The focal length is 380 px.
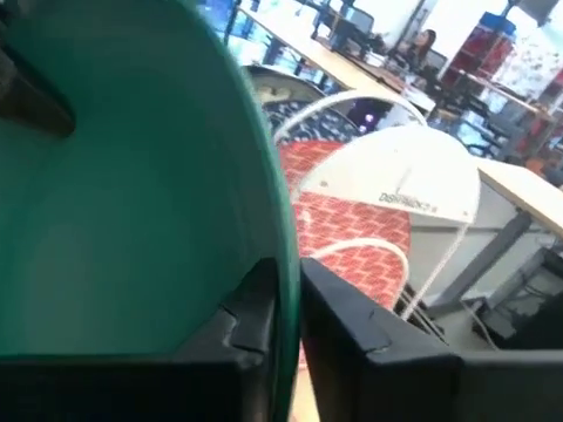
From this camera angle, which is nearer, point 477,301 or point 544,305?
point 544,305

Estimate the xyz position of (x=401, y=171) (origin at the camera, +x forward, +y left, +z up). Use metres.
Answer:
(0.264, -0.081, 0.027)

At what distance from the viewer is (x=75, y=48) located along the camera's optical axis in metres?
0.151

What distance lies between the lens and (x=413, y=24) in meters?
3.858

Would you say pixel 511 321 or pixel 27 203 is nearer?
pixel 27 203

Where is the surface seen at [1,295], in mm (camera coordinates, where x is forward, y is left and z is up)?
(168, 128, -39)

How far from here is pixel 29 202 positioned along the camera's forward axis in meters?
0.171

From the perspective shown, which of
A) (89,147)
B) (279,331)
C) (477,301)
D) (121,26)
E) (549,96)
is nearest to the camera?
(279,331)

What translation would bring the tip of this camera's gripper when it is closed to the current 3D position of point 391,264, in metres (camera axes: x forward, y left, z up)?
(0.258, -0.098, -0.032)

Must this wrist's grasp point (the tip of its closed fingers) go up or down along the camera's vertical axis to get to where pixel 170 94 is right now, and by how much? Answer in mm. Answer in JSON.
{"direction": "up", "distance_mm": 60}

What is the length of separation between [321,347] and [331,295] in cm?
1.1

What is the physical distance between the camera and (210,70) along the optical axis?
0.119 metres

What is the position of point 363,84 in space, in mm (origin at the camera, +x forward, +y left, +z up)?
(2723, -569, 886)

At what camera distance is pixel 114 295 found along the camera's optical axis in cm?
15.0

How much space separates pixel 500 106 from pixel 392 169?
5592 mm

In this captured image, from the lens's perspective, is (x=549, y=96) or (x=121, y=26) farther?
(x=549, y=96)

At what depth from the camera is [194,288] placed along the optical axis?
136 mm

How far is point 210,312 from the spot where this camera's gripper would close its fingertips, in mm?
40

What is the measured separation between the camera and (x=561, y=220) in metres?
1.546

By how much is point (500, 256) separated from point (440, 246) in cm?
86.2

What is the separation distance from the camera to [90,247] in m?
0.157

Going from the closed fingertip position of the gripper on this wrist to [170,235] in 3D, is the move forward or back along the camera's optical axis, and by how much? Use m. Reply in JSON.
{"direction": "forward", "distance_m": 0.033}

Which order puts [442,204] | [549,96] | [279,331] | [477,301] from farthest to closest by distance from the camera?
[549,96]
[477,301]
[442,204]
[279,331]

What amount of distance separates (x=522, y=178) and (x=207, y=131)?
84.01 inches

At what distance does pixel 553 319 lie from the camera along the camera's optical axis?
1934mm

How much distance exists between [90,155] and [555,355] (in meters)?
0.167

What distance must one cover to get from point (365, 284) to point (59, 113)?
11.57 inches
